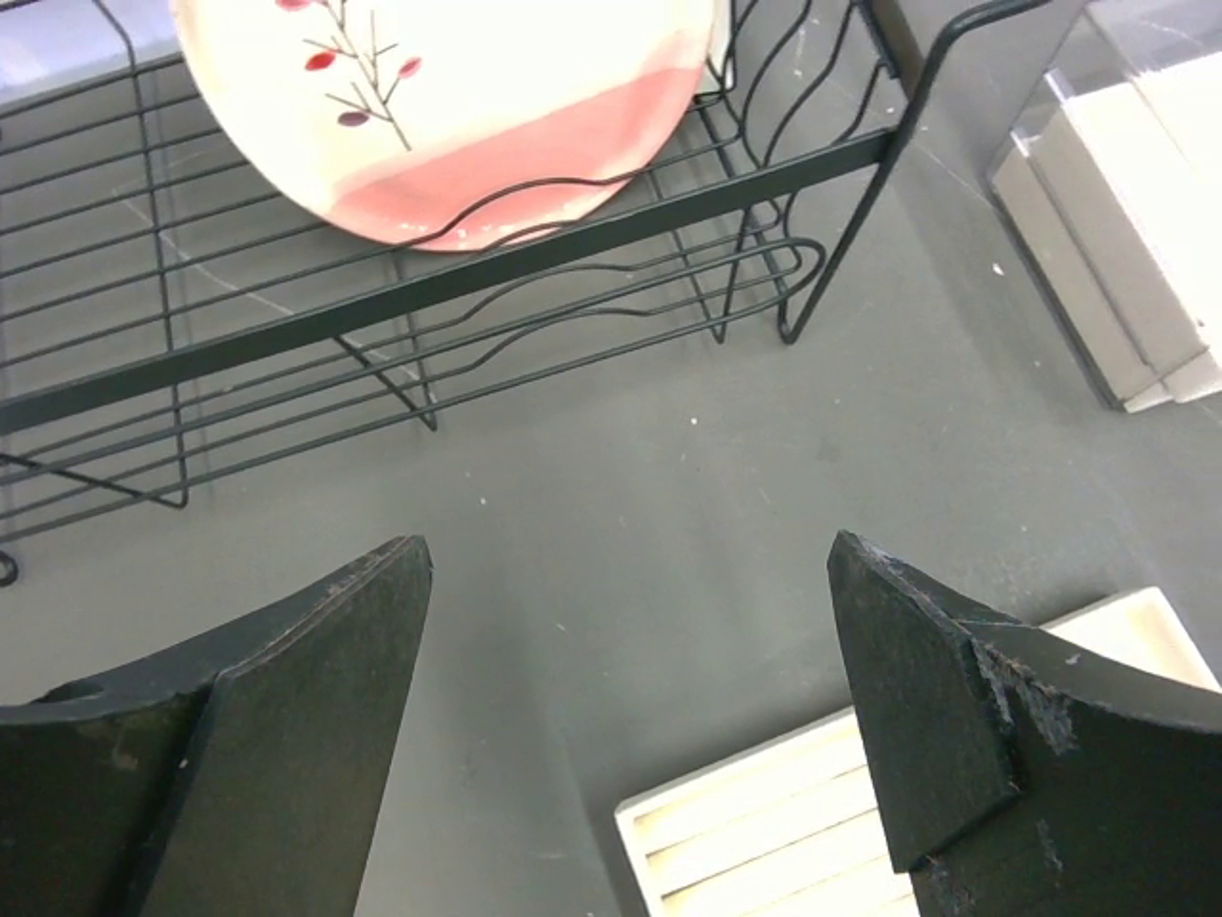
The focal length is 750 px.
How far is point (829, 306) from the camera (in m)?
0.364
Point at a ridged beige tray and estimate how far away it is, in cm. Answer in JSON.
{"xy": [770, 831], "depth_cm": 28.6}
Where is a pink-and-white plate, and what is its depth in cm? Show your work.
Position in the image: (388, 113)
Edge pixels: (222, 125), (674, 125)
Span in the image = 674 - 222 = 452 px
Physical span: about 19.6 cm
Depth = focal length * physical span / span in the image = 750 * 19.6 / 452 = 32.5 cm
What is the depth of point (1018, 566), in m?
0.321
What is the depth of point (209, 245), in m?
0.397
